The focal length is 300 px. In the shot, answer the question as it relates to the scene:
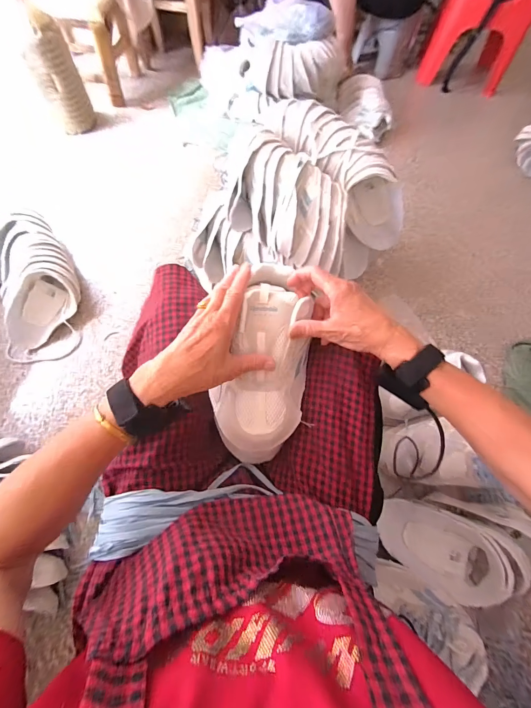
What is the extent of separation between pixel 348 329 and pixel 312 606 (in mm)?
258

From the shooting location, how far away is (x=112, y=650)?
18.4cm

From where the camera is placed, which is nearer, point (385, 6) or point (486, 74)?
point (385, 6)

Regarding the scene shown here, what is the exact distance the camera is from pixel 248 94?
1156 mm

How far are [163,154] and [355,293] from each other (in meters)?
1.291

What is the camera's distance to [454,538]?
2.112 feet

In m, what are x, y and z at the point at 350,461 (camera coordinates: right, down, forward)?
(0.108, 0.137, 0.382)

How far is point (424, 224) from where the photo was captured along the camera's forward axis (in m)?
1.121

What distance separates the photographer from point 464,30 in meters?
1.338

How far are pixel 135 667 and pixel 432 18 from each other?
2.409 m

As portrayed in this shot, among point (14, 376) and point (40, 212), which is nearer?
point (14, 376)

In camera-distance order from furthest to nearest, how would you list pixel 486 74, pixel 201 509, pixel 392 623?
pixel 486 74, pixel 201 509, pixel 392 623

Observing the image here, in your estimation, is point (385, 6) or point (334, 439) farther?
point (385, 6)

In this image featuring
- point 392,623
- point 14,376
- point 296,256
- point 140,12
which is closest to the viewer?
point 392,623

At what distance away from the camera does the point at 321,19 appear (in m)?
1.035

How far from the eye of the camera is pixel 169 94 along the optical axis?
4.421ft

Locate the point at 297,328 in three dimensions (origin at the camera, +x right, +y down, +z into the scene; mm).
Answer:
(38, -31, 359)

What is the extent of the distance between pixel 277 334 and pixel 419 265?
916mm

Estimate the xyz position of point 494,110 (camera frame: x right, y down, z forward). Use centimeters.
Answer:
(115.0, -122.2, 150.4)

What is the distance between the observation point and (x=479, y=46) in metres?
1.448

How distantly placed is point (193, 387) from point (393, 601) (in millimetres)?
594

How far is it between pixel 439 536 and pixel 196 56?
2.032 meters

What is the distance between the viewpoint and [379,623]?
22.0cm
